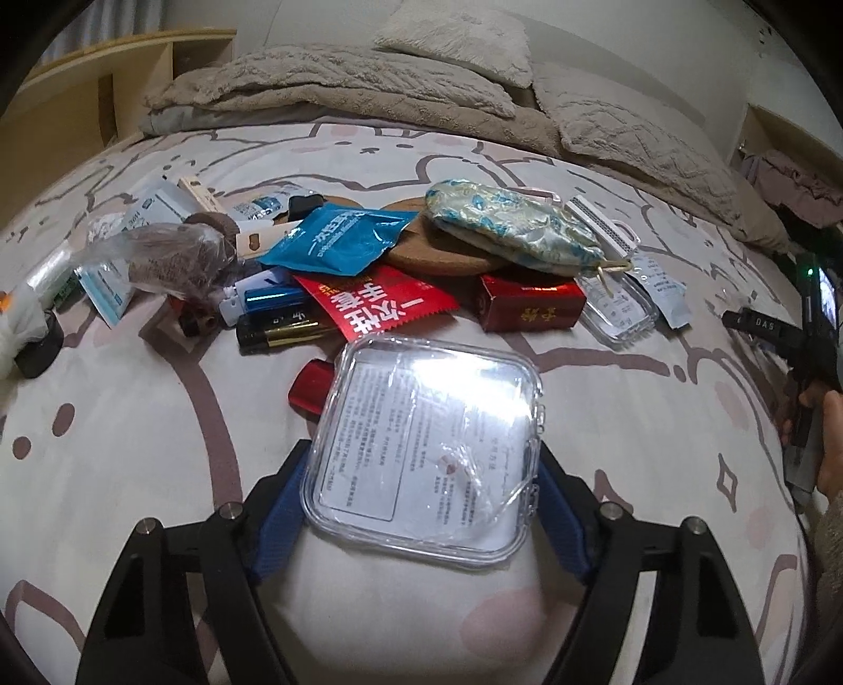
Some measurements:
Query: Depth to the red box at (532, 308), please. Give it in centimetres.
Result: About 15.2 centimetres.
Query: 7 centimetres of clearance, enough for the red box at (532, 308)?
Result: Yes.
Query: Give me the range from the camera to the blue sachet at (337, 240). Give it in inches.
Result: About 5.8 inches.
